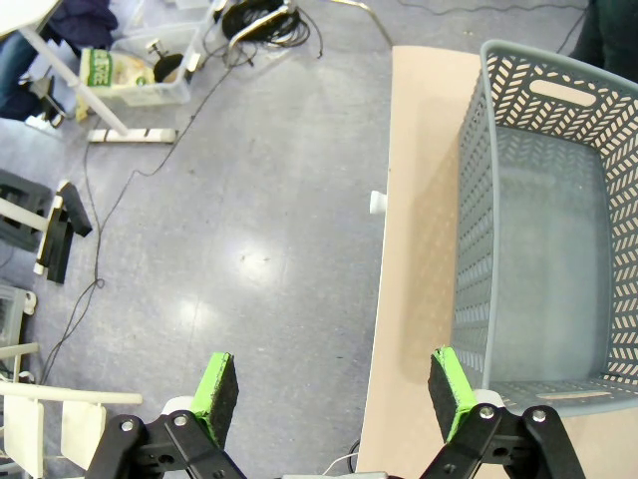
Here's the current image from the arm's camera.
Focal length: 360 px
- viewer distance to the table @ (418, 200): 361 millimetres
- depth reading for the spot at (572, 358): 306 millimetres
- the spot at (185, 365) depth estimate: 1191 millimetres
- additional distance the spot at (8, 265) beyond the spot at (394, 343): 1051 millimetres
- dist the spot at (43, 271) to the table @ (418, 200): 1681 millimetres
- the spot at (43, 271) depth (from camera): 1319 millimetres
